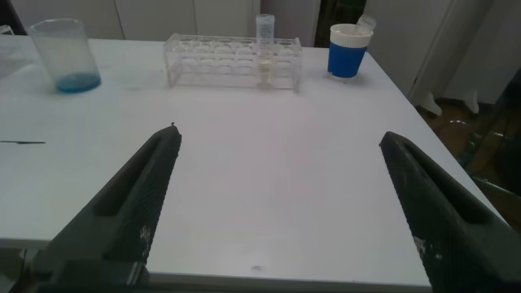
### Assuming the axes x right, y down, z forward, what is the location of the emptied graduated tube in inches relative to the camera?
(0.4, -8.3, 16.8)

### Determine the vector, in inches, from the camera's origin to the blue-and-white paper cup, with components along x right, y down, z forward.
(6.3, -7.5, 18.6)

